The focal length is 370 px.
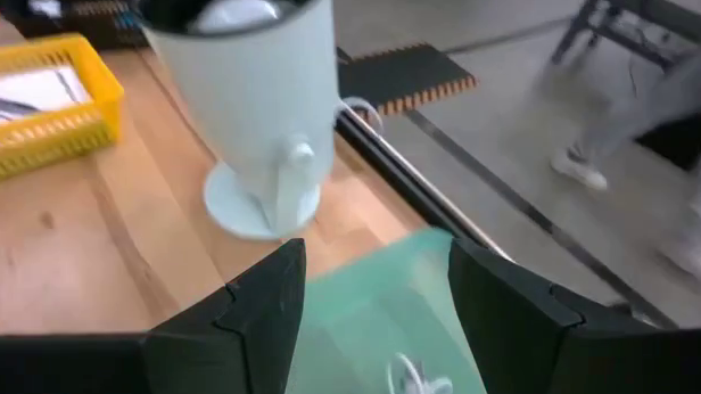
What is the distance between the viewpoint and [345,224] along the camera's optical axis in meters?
0.340

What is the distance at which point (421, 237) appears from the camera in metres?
0.263

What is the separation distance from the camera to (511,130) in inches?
81.32

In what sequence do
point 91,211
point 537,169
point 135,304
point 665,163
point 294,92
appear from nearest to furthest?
point 294,92
point 135,304
point 91,211
point 537,169
point 665,163

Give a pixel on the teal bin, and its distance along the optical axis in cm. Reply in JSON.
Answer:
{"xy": [374, 289], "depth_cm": 30.1}

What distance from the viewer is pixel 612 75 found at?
2616mm

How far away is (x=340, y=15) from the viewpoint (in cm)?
258.5

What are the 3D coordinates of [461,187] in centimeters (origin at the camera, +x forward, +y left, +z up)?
(173.1, -51.7, 4.5)

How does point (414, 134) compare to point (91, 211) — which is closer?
point (91, 211)

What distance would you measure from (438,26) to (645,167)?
1612 mm

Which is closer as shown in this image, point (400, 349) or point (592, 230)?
point (400, 349)

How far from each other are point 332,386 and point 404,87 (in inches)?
78.35

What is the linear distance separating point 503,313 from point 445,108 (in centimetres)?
215.7

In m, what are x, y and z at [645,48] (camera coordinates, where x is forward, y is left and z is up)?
(2.279, -1.836, 0.922)

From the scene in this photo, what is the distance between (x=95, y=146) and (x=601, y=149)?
228.5 centimetres

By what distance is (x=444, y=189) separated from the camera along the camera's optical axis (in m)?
1.703

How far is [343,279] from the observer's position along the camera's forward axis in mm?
270

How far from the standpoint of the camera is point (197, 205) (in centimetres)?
32.7

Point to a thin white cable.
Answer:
(414, 380)
